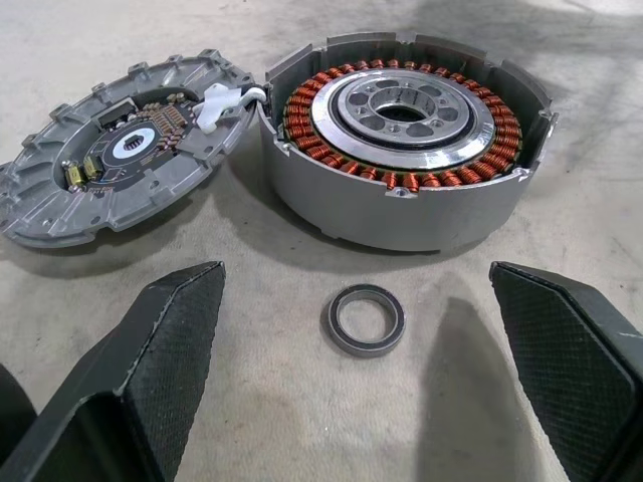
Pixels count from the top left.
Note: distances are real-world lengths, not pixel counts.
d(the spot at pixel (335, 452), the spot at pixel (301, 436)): 0.009 m
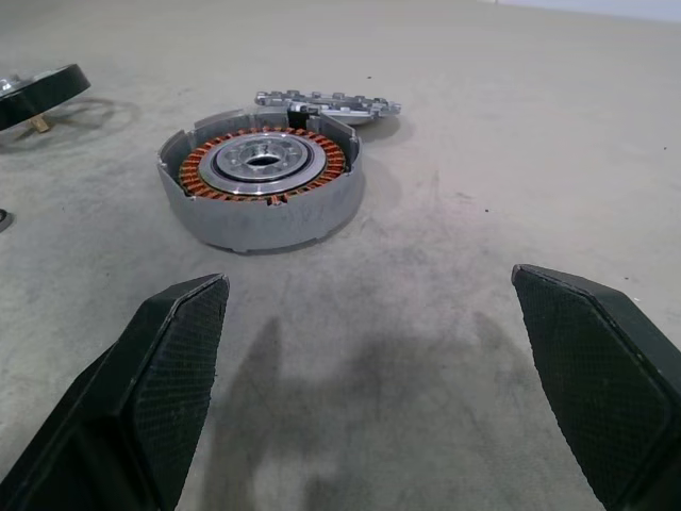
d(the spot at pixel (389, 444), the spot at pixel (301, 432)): 0.026 m
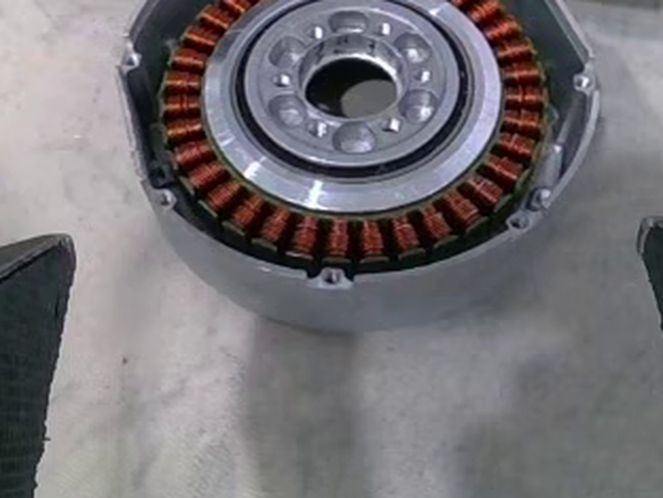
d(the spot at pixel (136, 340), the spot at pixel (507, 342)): 0.075 m
